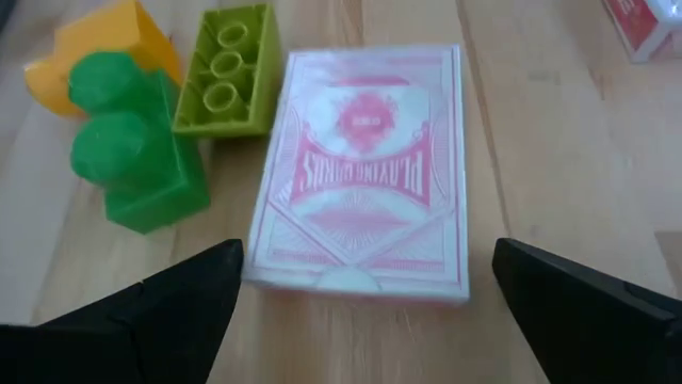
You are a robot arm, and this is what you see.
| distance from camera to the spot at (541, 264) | 8.7 centimeters |
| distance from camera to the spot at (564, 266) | 8.5 centimeters |
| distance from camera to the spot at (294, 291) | 12.0 centimeters |
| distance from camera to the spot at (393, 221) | 10.5 centimeters |
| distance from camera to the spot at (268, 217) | 11.1 centimeters |
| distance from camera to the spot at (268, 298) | 12.1 centimeters |
